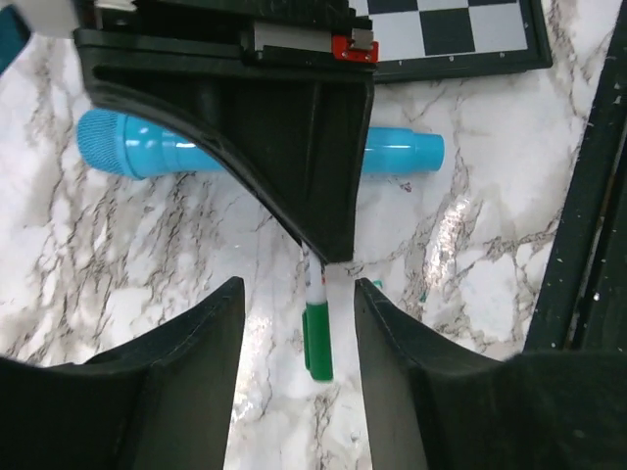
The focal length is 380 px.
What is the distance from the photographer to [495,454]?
38 mm

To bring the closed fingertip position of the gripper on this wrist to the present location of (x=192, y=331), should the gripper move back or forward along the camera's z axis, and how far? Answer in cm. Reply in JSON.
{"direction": "back", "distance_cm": 5.8}

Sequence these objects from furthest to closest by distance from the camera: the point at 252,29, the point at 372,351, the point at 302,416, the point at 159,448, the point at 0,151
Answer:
the point at 0,151
the point at 302,416
the point at 252,29
the point at 372,351
the point at 159,448

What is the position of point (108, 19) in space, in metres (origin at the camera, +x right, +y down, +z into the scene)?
(-0.060, -0.063, 0.109)

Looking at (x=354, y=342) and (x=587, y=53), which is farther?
(x=587, y=53)

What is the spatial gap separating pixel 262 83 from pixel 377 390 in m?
0.11

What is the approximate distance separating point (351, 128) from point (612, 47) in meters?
0.27

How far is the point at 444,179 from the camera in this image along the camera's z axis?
0.27 metres

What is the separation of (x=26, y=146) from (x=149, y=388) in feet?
1.00

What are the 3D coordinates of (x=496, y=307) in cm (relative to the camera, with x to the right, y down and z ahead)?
(12.2, 4.6, 25.9)

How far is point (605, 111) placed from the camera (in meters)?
0.28

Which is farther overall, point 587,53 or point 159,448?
point 587,53

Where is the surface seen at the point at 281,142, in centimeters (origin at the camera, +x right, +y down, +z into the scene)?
(-1.3, -3.6, 14.3)

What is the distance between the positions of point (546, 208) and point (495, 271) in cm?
6.0

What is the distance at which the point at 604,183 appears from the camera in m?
0.27

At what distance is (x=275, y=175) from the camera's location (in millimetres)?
146

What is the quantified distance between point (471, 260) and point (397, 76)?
0.451ft

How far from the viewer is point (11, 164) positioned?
0.916 ft

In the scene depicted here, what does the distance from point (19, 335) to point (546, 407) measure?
323 mm

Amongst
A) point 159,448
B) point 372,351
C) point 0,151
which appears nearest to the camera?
point 159,448

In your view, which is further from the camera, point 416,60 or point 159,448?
point 416,60

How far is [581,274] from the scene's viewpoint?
262 mm

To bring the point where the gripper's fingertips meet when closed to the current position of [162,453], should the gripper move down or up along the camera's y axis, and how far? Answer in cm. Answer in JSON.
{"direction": "down", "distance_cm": 2.1}

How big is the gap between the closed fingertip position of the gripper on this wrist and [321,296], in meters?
0.04

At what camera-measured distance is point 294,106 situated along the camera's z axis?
14.0cm

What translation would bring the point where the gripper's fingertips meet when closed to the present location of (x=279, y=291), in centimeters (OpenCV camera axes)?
(-1.8, 1.7, 11.3)

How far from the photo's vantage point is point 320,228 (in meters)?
0.17
